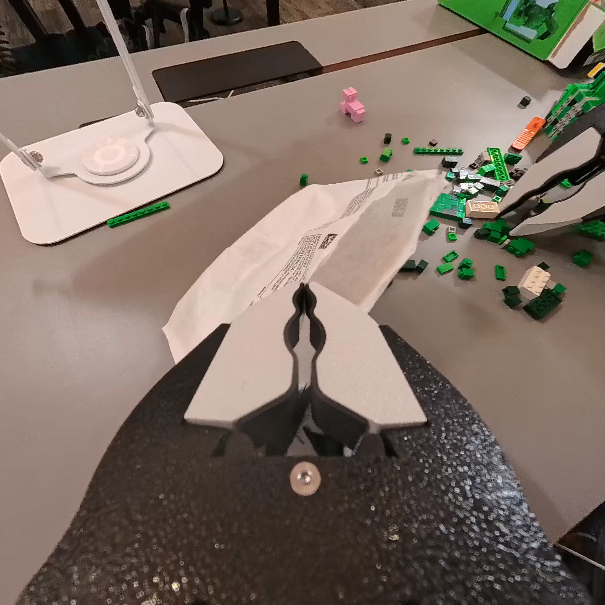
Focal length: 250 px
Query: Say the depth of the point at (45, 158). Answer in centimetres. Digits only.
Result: 30.4
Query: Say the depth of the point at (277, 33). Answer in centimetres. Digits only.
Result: 45.6
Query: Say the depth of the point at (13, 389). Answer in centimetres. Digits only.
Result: 20.3
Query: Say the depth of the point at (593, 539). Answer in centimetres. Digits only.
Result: 21.6
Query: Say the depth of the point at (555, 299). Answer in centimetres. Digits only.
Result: 24.2
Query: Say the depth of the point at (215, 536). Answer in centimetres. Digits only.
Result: 4.2
